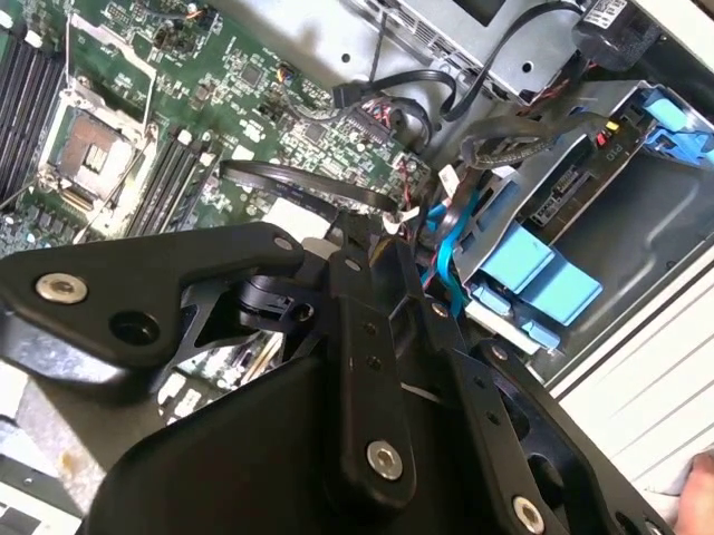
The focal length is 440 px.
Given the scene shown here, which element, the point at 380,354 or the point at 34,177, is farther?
the point at 34,177

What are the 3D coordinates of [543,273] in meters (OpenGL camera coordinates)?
(0.092, -0.004, -0.215)

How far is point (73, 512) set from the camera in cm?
28.7

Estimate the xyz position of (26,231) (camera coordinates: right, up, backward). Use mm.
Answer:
(-277, 30, -367)

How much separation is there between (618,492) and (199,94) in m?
0.327

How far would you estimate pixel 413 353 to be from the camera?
4.31 inches

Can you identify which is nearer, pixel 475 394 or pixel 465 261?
pixel 475 394

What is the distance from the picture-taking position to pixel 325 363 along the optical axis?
8.7cm

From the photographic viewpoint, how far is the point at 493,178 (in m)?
0.253

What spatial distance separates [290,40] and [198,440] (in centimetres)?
30.9

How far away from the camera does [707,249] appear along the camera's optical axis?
0.604 feet

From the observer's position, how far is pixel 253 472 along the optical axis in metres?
0.061

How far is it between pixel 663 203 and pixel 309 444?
240 millimetres

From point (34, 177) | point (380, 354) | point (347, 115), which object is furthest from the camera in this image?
point (34, 177)

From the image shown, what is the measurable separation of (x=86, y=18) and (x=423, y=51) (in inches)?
9.17

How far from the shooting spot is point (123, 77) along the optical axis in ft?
1.035

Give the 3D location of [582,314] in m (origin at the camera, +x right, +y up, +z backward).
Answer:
(0.119, -0.025, -0.230)

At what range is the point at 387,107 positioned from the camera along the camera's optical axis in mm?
303

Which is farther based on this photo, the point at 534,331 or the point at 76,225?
the point at 76,225

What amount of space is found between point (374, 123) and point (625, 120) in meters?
0.169

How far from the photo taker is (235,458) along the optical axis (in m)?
0.062

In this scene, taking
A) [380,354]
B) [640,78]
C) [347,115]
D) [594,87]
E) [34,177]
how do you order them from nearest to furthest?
[380,354] < [640,78] < [594,87] < [347,115] < [34,177]

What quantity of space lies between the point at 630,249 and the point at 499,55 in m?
0.122
